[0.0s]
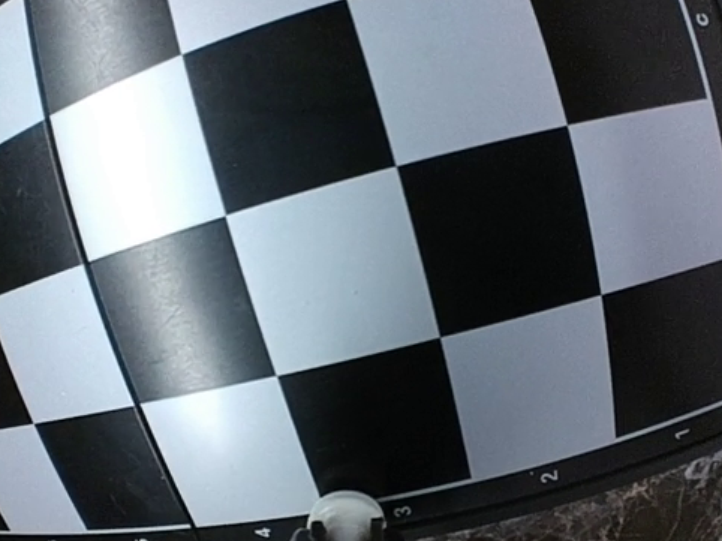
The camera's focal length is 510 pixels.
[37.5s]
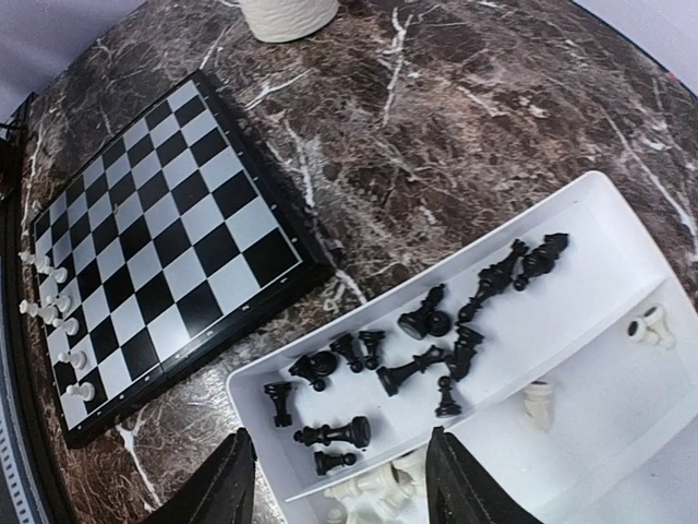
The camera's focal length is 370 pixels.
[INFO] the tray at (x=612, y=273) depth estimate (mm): 199
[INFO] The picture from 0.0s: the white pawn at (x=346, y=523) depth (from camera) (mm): 89
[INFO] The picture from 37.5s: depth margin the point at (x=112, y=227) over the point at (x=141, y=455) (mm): 59
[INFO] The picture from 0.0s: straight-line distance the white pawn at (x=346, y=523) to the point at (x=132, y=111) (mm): 88
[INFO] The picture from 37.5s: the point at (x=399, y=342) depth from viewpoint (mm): 221
